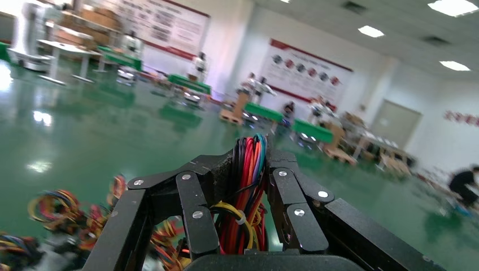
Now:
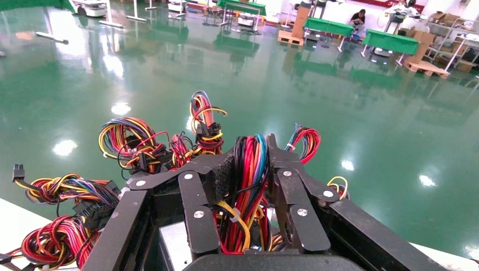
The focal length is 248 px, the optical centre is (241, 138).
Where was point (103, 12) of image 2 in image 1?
[46, 68]
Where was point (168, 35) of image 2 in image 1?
[113, 98]
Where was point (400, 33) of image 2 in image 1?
[321, 124]
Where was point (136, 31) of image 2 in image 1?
[80, 90]
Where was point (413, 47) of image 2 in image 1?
[330, 137]
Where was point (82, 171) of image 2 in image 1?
out of view
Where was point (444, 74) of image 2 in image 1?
[353, 162]
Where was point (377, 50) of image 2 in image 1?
[303, 136]
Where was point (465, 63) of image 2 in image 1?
[368, 154]
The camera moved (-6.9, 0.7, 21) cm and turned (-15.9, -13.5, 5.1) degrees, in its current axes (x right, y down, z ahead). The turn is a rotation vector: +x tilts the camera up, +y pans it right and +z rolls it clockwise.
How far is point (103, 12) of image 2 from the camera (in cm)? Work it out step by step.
In image 1: (46, 68)
Lens distortion: small
Without the rotation = (46, 68) rotated by (15.9, 13.5, -5.1) degrees = (105, 18)
Shift in y = 18 − 12 = 6 px, too small to triangulate
Depth by eye ≈ 539.4 cm
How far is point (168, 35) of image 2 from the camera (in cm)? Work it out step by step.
In image 1: (113, 98)
Lens distortion: small
Without the rotation = (113, 98) rotated by (15.9, 13.5, -5.1) degrees = (168, 39)
Shift in y = 39 − 35 = 4 px, too small to triangulate
Depth by eye ≈ 482.7 cm
